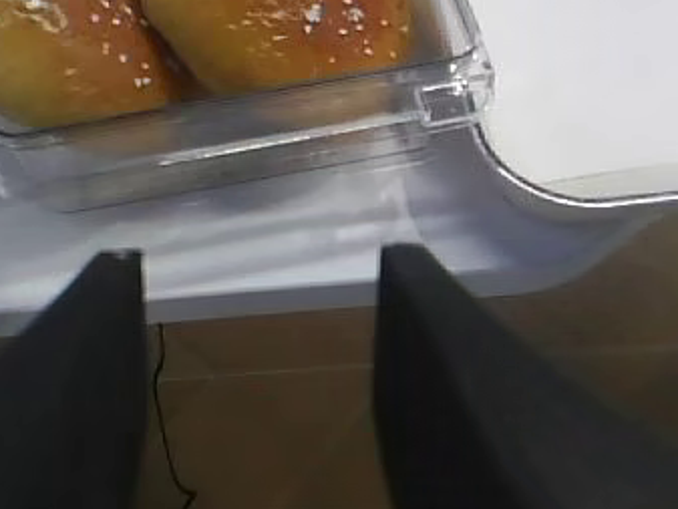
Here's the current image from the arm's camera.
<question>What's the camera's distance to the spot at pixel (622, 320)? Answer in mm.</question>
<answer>1152 millimeters</answer>
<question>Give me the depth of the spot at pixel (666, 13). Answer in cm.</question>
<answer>34 centimeters</answer>
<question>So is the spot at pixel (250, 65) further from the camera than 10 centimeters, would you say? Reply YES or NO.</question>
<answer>YES</answer>
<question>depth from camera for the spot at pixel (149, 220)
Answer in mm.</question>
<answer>299 millimeters</answer>
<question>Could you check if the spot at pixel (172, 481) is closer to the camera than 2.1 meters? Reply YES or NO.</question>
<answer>YES</answer>
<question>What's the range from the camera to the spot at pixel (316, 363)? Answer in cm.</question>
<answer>112 centimeters</answer>
